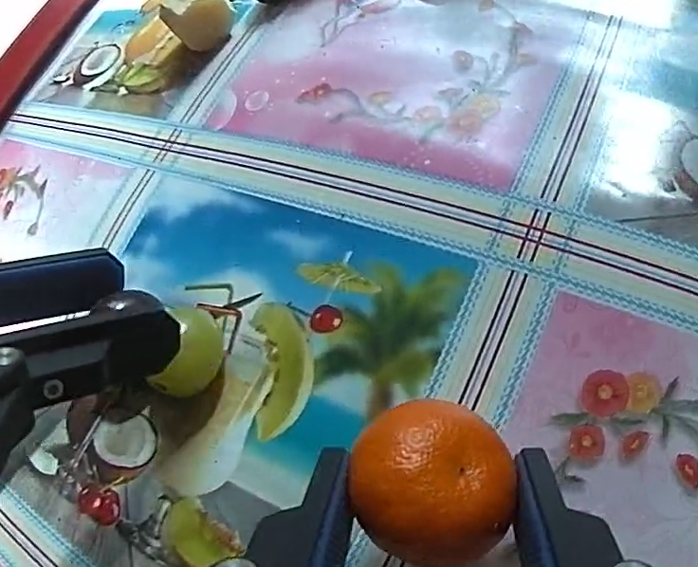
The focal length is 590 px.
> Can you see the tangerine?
Yes.
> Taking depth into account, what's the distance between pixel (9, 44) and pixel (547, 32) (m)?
0.280 meters.
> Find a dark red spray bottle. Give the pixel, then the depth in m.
There isn't a dark red spray bottle in this view.
